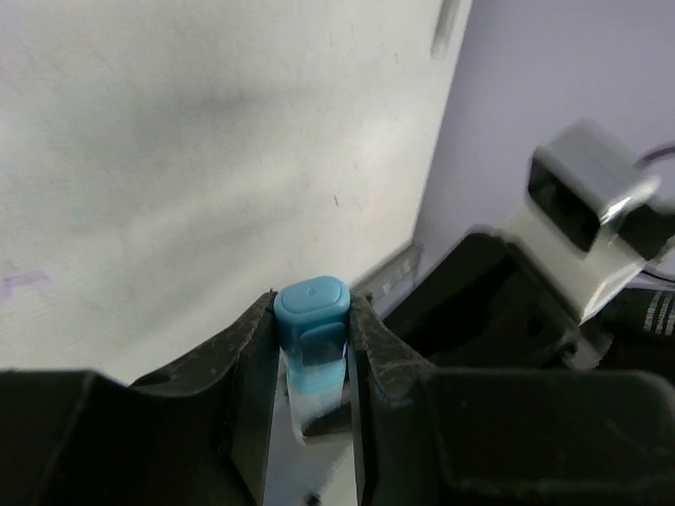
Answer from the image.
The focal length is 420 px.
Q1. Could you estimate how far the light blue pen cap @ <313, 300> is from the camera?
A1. 12.8 centimeters

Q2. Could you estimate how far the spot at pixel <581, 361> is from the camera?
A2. 18.3 centimeters

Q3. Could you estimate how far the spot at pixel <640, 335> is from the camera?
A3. 21.7 centimeters

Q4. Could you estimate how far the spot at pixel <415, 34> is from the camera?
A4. 45.2 centimeters

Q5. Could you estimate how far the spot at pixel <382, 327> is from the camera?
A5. 10.8 centimeters

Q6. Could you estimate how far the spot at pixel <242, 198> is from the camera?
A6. 32.8 centimeters

